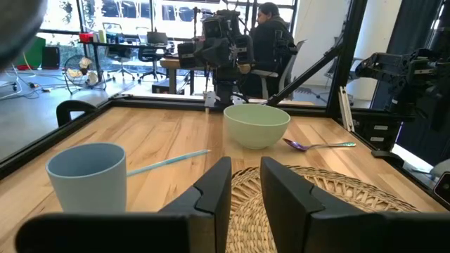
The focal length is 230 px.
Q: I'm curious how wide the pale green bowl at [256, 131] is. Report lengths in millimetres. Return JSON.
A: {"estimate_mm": 135}
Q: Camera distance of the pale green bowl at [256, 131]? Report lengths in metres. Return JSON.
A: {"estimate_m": 0.479}
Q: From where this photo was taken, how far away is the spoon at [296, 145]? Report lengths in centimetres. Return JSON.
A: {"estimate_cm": 54.6}
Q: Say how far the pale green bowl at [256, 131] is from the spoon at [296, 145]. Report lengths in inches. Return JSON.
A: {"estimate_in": 5.0}
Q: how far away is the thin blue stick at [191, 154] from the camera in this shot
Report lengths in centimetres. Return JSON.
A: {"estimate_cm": 48.8}
